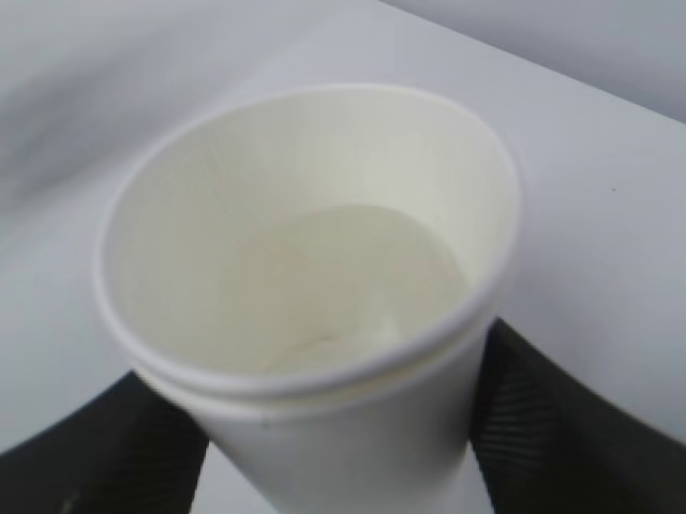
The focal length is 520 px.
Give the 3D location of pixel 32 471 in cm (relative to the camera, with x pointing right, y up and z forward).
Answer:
(-3.8, -2.8, 6.4)

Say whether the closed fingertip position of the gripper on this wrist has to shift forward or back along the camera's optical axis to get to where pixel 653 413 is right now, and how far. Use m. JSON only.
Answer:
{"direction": "forward", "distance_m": 0.056}

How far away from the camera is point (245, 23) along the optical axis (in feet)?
1.26

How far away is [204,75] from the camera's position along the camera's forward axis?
35.2 centimetres

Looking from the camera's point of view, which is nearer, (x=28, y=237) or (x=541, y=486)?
(x=541, y=486)

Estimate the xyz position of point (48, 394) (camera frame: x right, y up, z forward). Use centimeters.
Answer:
(-12.5, -6.6, 22.4)

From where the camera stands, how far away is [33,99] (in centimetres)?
36.9

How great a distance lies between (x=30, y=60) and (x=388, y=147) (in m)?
0.40

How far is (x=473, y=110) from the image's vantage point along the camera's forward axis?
28.7cm

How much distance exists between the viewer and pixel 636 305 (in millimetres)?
202

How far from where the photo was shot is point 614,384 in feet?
0.61

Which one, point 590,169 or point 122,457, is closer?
point 122,457

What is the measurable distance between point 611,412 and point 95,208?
277 millimetres

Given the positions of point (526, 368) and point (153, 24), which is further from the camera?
point (153, 24)

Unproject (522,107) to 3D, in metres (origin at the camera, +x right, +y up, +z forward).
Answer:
(0.094, 0.069, 0.281)

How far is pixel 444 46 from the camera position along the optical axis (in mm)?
327

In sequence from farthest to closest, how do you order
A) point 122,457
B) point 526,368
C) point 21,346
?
point 21,346 > point 526,368 > point 122,457

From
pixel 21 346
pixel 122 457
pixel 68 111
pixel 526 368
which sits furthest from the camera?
pixel 68 111

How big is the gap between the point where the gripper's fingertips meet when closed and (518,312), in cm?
11.2

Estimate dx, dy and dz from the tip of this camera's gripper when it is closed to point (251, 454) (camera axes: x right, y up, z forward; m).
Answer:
(-0.013, -0.008, -0.039)

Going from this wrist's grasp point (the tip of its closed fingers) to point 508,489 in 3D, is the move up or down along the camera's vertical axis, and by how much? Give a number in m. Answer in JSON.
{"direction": "down", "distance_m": 0.020}

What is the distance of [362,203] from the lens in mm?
122

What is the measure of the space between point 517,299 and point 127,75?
11.86 inches

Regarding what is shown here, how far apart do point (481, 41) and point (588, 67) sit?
0.07 metres

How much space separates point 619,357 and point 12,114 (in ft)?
1.28

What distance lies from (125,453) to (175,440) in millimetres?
22

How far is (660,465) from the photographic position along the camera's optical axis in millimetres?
66
